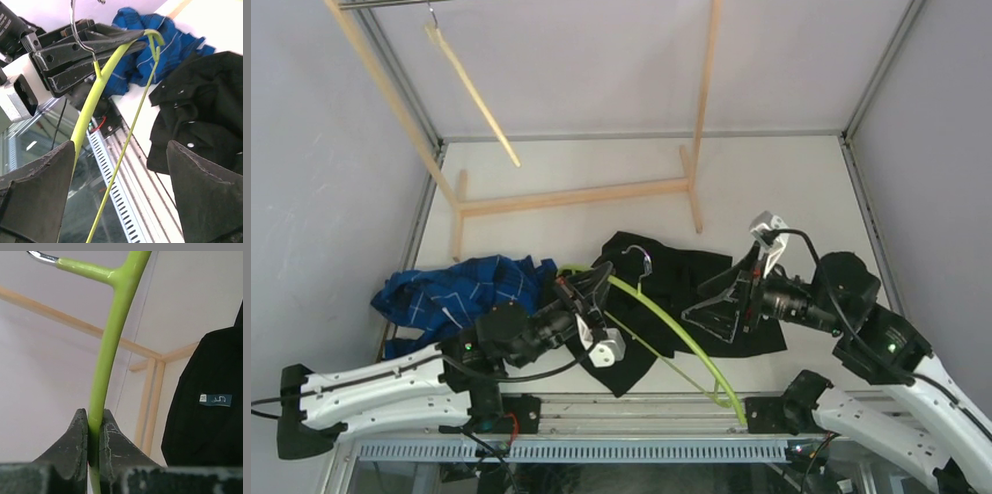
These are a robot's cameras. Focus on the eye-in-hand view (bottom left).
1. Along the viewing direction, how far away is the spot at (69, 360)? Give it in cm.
76.3
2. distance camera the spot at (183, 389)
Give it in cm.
34.4
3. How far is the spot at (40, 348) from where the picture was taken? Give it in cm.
72.6
